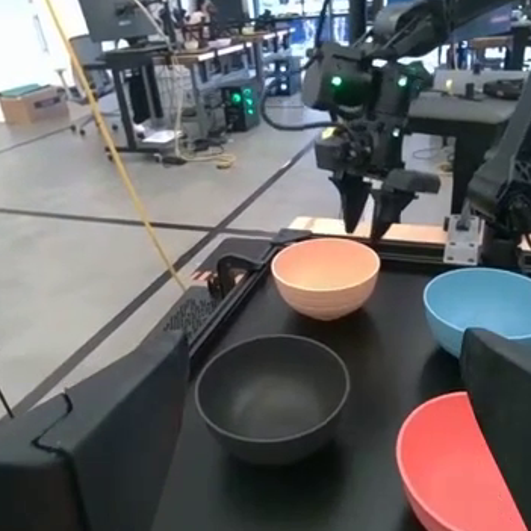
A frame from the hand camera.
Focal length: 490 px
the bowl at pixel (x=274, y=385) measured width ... 0.15 m
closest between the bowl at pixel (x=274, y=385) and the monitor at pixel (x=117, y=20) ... the bowl
